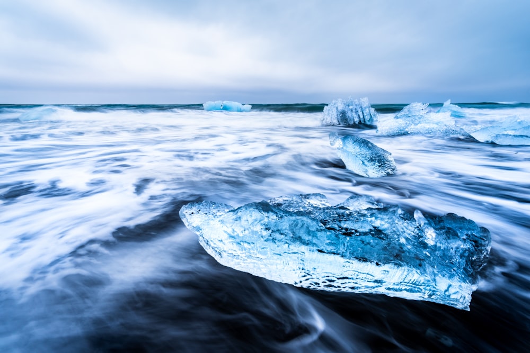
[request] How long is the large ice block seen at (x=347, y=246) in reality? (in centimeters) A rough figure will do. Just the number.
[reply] 110
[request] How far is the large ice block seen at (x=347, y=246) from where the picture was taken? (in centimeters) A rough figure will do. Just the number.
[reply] 109
